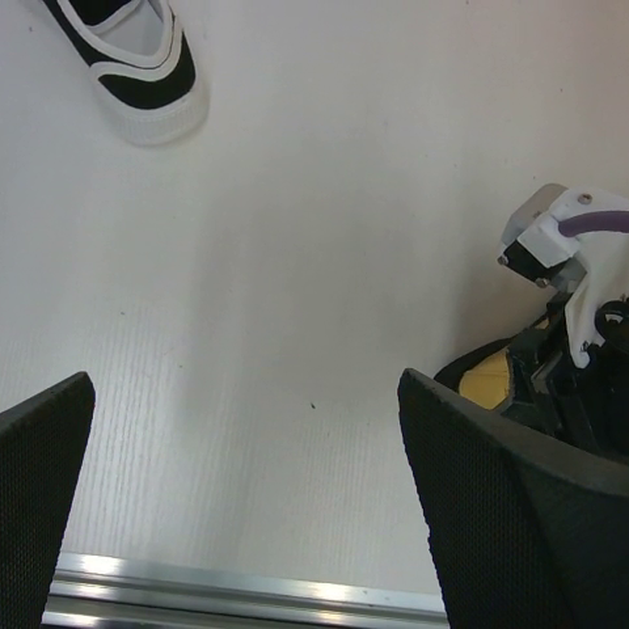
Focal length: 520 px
The distance from the camera to the shoe located at (x=130, y=91) is thirty-five centimetres.
The shoe located at (x=130, y=91) lies to the gripper's left.
